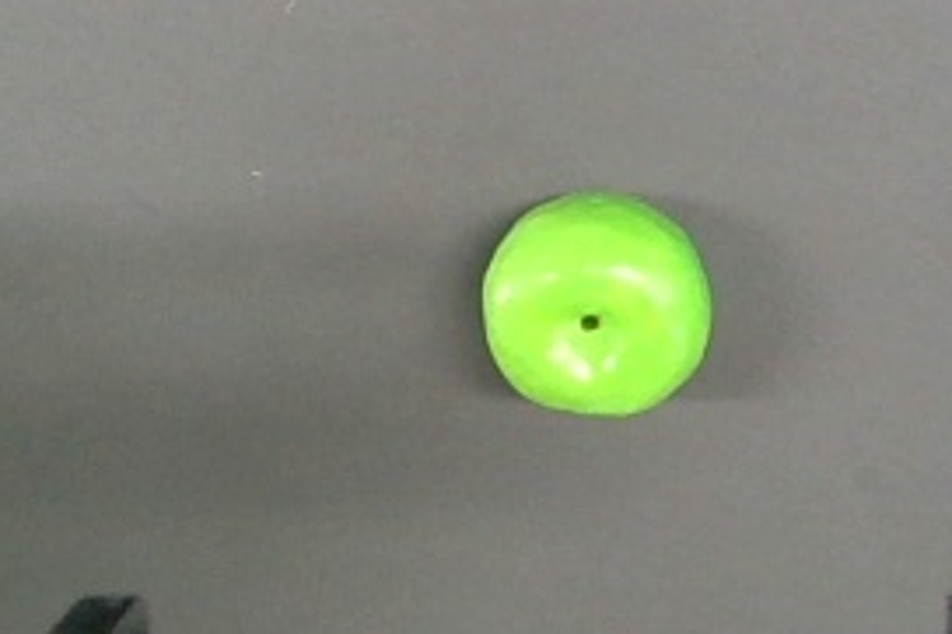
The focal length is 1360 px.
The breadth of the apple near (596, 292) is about 7.5 centimetres.
